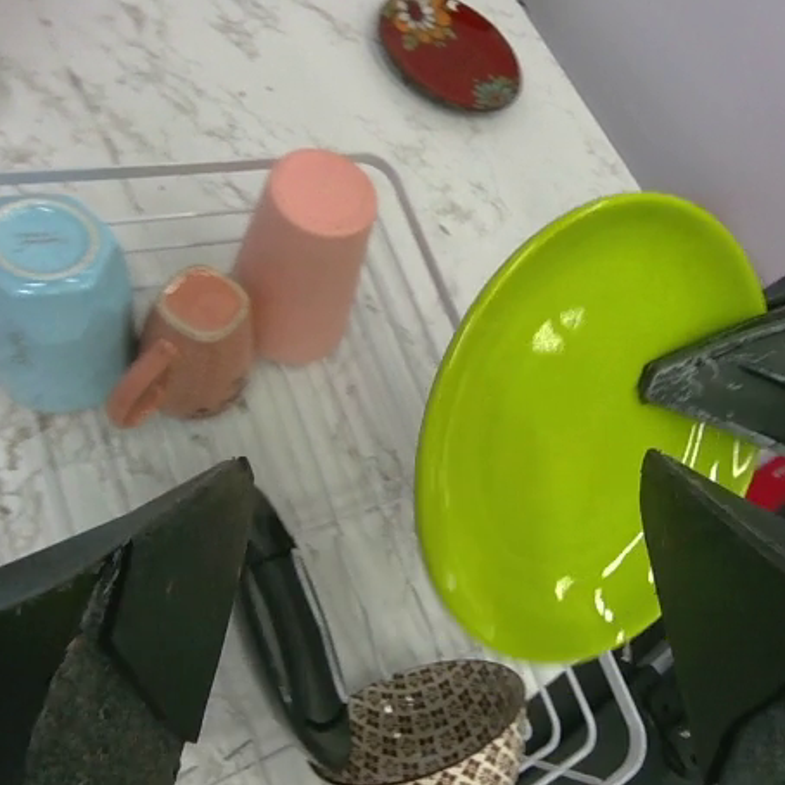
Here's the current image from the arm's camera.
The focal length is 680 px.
Suppose the image were accidentally flipped top-to-bottom. On which side of centre would the light blue cup then be, right or left?
Answer:
left
Which vertical edge of the picture, right or left, is furthest from the light blue cup?
Answer:
right
